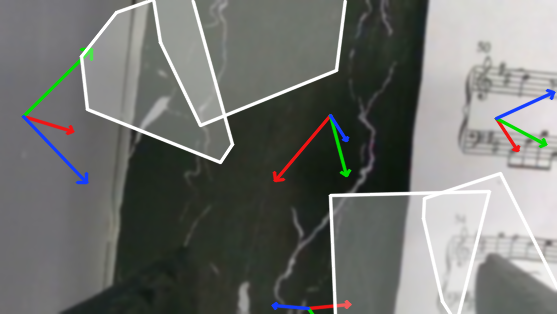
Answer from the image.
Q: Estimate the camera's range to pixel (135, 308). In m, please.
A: Roughly 0.105 metres.
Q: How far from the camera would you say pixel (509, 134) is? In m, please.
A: Roughly 0.191 metres.
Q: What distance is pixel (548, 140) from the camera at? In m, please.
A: Roughly 0.189 metres.
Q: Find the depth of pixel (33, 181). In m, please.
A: Roughly 0.199 metres.
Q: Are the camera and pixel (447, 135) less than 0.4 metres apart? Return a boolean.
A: True
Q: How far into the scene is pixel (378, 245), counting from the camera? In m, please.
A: Roughly 0.206 metres.
